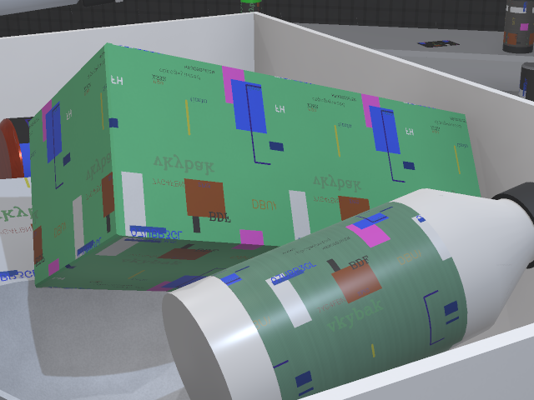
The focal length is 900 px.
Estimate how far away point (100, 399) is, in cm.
35.1
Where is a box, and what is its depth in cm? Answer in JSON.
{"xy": [214, 167], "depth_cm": 32.5}
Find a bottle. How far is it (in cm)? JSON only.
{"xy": [352, 297], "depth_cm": 27.9}
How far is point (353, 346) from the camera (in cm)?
27.8
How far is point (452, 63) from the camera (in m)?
2.303
